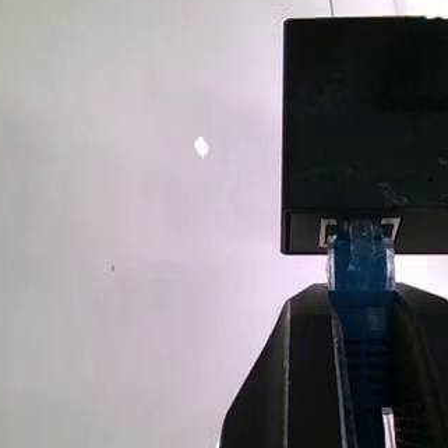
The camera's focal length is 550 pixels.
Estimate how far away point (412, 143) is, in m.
0.093
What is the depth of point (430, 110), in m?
0.095
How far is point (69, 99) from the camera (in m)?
0.159
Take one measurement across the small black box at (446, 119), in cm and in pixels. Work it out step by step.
True span ≈ 4.6 cm
Opposite edges: (446, 20), (446, 253)
Span in pixels = 253 − 20 = 233 px
